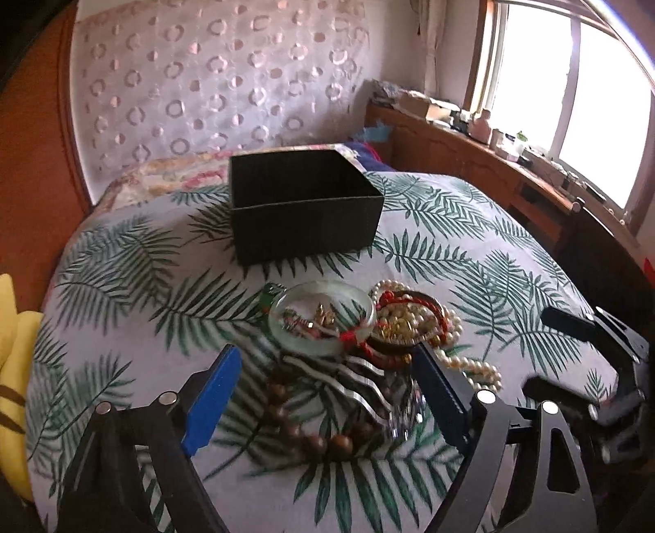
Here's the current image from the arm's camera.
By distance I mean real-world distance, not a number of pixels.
Straight-line distance, the spot at <199, 353> to the spot at <477, 409>: 16.0 cm.
The spot at <483, 215> sits 33.7 cm from the camera.
Between the spot at <345, 68> and the spot at <199, 353>, the one that lies farther from the camera is the spot at <345, 68>.
Weighing the spot at <270, 418> against the spot at <477, 409> for camera distance, the nearer is the spot at <477, 409>.
